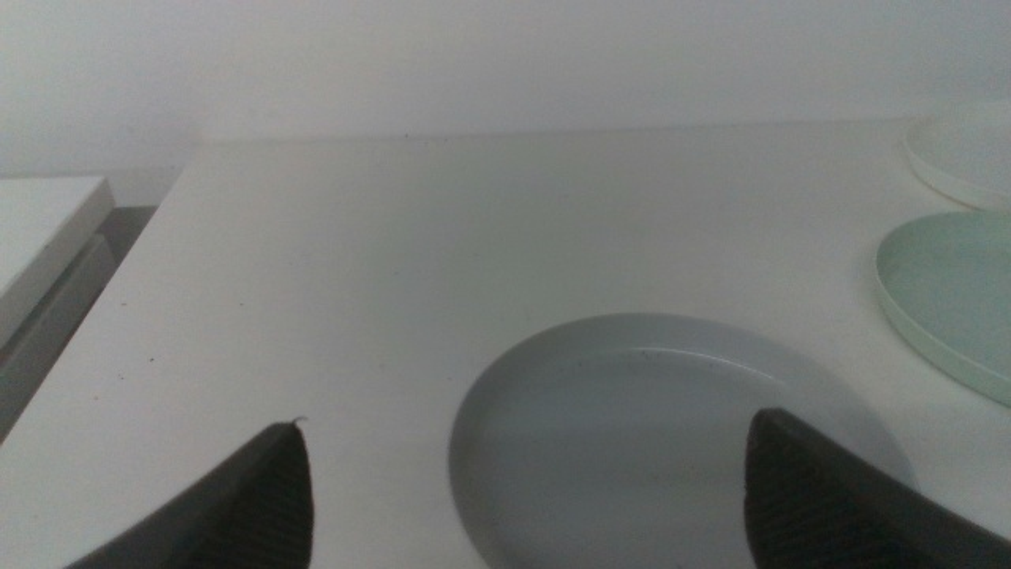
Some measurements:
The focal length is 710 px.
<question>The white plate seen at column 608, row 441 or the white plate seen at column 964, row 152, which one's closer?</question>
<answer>Pretty sure it's the white plate seen at column 608, row 441.</answer>
